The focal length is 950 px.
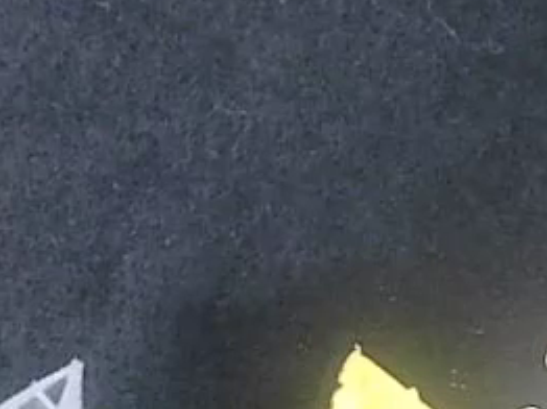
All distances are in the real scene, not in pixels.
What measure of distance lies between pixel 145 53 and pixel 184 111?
1.0 cm

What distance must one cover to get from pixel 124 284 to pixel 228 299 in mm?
16

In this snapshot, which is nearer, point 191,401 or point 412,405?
point 412,405

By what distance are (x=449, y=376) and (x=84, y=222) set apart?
60mm

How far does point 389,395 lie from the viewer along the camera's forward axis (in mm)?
122

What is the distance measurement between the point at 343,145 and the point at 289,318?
0.027m

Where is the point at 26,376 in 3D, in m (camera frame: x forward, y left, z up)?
(0.138, 0.037, -0.026)

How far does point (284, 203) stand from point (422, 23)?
0.033 meters

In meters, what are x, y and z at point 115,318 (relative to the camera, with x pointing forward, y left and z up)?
(0.139, 0.023, -0.017)

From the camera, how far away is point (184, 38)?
13.8 centimetres

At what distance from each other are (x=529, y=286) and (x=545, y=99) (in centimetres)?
2.8

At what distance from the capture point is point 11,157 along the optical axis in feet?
0.445

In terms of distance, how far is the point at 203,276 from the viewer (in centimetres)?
14.1

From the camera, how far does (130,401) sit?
0.141 meters

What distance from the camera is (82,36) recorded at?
0.136m

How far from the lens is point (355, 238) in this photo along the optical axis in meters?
0.143

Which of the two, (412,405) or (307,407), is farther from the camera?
(307,407)

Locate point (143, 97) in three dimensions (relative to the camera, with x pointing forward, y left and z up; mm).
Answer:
(137, 19, 16)

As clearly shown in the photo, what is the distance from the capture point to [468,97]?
144 millimetres

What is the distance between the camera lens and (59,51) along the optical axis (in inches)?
5.33
